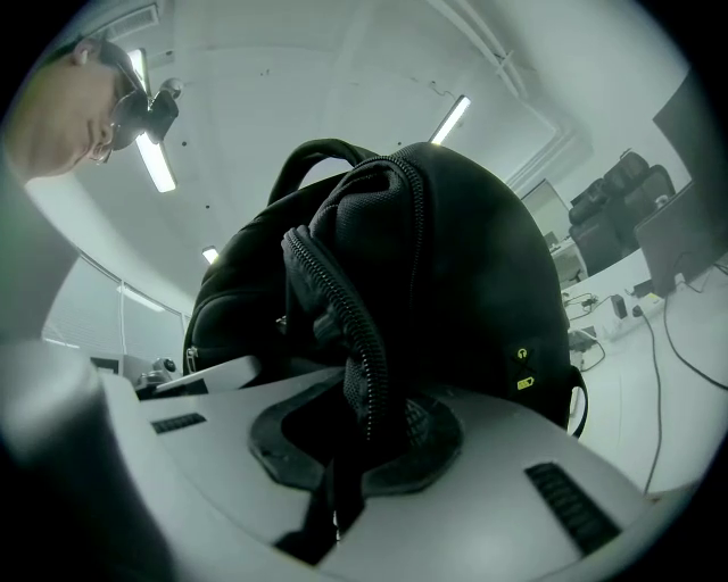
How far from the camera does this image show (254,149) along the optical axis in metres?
1.527

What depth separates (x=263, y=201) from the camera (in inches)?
91.04

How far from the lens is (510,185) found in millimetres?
2024

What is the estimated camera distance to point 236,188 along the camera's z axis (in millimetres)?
1872

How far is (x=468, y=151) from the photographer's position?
2377 mm

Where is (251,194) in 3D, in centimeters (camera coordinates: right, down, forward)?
(-165.3, -135.2, 210.1)

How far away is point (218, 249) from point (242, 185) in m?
1.569

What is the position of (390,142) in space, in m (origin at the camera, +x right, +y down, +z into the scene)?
(0.414, -2.213, 2.174)

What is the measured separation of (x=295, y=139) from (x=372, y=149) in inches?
45.77

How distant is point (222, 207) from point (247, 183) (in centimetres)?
57.4

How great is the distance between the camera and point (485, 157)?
2.239m

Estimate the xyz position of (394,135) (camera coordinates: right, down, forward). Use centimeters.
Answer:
(45.5, -226.3, 207.3)

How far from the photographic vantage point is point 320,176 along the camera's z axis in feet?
7.543

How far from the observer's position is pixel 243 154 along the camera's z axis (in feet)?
4.966

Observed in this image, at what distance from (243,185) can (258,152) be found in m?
0.547

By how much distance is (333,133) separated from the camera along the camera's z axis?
5.773ft
